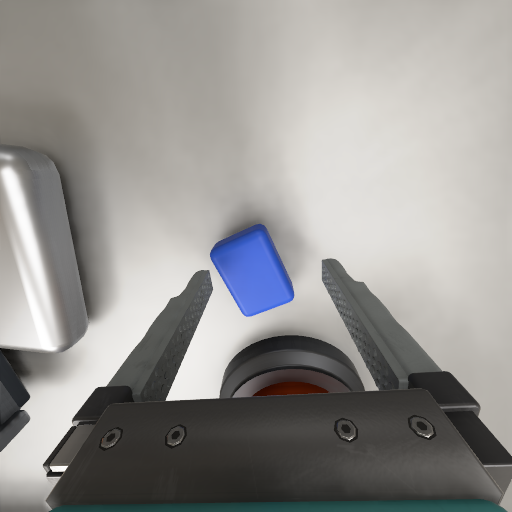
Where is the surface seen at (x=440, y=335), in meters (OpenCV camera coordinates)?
(0.187, 0.081, 0.231)

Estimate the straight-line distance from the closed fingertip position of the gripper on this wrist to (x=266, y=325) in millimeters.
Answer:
89

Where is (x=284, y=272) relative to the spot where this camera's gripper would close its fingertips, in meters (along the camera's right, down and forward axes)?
(0.016, 0.000, 0.018)

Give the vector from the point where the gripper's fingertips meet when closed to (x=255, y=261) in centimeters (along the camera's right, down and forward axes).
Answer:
(-0.7, -1.0, 1.0)

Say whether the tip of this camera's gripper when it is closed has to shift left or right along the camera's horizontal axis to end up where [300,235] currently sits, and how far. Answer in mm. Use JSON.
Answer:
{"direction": "right", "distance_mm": 32}

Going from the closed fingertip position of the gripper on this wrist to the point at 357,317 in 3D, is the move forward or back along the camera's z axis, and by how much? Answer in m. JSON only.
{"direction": "back", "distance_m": 0.069}

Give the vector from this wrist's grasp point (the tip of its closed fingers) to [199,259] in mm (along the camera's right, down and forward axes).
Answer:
(-60, -11, 44)

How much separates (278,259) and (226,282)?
0.046 metres

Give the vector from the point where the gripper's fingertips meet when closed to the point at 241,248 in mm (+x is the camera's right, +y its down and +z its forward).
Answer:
(-18, -20, 6)

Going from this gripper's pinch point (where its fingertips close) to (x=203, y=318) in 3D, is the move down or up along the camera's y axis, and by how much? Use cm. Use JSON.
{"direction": "down", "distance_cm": 5.1}

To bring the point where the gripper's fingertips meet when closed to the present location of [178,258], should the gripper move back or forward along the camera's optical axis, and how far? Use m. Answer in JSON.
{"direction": "forward", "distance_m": 0.044}

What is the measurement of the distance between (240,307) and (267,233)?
0.067 meters

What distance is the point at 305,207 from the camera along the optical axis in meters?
0.190

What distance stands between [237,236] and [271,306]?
65mm

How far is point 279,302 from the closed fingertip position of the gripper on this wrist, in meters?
0.036

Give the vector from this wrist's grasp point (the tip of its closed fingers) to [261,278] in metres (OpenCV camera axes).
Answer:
(-0.003, 0.004, 0.015)

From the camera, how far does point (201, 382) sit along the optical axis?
0.882 feet

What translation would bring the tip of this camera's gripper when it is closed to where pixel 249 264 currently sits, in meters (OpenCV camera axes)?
(-0.012, -0.007, 0.011)

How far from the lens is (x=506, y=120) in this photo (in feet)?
0.531

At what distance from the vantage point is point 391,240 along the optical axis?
0.646ft
